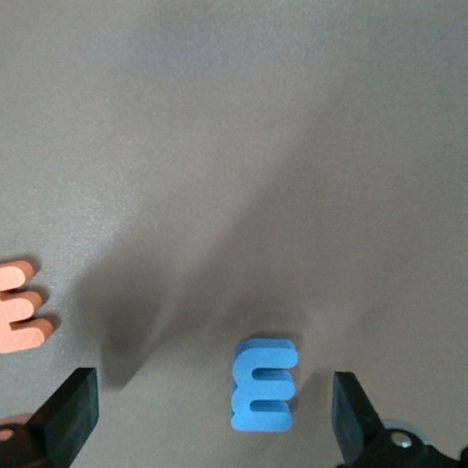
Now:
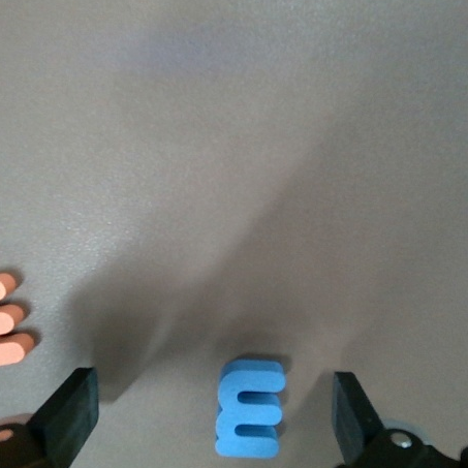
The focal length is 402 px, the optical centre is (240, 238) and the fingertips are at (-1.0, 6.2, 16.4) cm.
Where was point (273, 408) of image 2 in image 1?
[286, 384]
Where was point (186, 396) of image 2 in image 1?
[202, 374]
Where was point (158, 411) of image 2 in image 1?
[174, 390]
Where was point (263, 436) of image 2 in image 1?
[277, 411]
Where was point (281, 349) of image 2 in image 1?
[292, 327]
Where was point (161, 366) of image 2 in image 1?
[176, 346]
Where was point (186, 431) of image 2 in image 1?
[202, 408]
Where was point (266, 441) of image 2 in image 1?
[279, 416]
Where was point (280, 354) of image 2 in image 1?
[292, 332]
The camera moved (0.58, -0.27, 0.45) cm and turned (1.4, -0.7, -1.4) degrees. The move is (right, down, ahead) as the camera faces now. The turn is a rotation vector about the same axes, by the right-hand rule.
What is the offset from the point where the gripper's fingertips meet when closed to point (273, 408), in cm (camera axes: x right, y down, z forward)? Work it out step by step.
Same point in image 1: (286, 384)
Lens distortion: small
Without the rotation = (286, 384) rotated by (-1.4, 0.7, 1.4) degrees = (288, 397)
Disparity in x = 288 - 273 = 15 px
Pixels from centre = 288 - 240 = 48 px
Depth = (focal length * move right - pixels from centre * move ahead) / disparity = (402 * 0.58 - 48 * 0.45) / 15 = (233.16 - 21.6) / 15 = 211.56 / 15 = 14.1 cm
Right of the camera = (x - centre x) * depth / focal length = (273 - 240) * 14.1 / 402 = 1.2 cm
Down from the camera = (y - centre y) * depth / focal length = (408 - 238) * 14.1 / 402 = 6.0 cm
Offset = (right, down, depth) - fingertips = (1.2, 6.0, 14.1) - (-1.0, 6.2, 16.4) = (2.2, -0.2, -2.3) cm
Between the fingers? maybe
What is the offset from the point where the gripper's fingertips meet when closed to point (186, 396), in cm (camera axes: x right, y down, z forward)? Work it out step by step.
Same point in image 1: (202, 374)
Lens distortion: small
Without the rotation = (202, 374) rotated by (-1.4, 0.7, 1.4) degrees = (203, 384)
Disparity in x = 203 - 186 = 17 px
Pixels from centre = 203 - 240 = -37 px
Depth = (focal length * move right - pixels from centre * move ahead) / disparity = (402 * 0.58 - (-37) * 0.45) / 17 = (233.16 - (-16.65)) / 17 = 249.81 / 17 = 14.7 cm
Right of the camera = (x - centre x) * depth / focal length = (186 - 240) * 14.7 / 402 = -2.0 cm
Down from the camera = (y - centre y) * depth / focal length = (396 - 238) * 14.7 / 402 = 5.8 cm
Offset = (right, down, depth) - fingertips = (-2.0, 5.8, 14.7) - (-1.0, 6.2, 16.4) = (-1.0, -0.4, -1.7) cm
Between the fingers? yes
